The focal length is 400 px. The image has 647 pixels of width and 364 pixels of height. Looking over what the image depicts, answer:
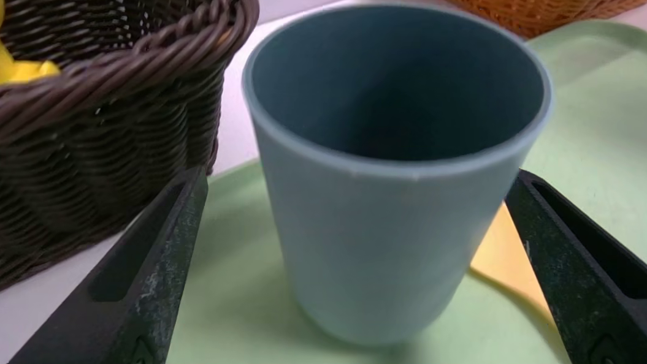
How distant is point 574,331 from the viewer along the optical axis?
86 millimetres

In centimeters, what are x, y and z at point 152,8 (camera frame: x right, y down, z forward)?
(-10.1, -10.2, 23.3)

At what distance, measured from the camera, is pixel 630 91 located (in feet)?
0.854

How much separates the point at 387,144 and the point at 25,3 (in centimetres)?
23.4

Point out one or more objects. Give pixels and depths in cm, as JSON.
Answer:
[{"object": "cup", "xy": [393, 172], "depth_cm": 7.6}]

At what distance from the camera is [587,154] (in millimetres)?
224

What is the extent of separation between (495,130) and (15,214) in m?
0.165

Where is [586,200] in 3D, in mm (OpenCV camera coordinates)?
(135, 9, 202)

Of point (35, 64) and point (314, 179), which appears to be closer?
point (314, 179)

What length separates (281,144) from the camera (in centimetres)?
8.5

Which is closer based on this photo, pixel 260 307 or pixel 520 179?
pixel 520 179

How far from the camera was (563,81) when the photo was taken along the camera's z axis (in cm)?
26.9

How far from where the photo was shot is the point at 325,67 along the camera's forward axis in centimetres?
12.5

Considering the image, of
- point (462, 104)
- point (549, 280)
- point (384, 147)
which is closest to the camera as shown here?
point (549, 280)

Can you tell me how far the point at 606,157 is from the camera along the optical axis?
222 millimetres

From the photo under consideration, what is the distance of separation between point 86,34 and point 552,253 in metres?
0.285

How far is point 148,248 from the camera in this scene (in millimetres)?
88

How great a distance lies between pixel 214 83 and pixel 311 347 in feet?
0.362
